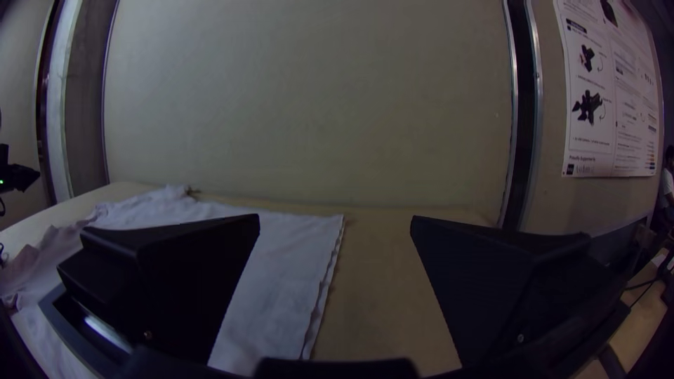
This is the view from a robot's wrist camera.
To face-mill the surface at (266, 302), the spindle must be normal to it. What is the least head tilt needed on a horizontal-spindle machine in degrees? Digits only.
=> 89
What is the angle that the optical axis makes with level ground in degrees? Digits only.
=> 18
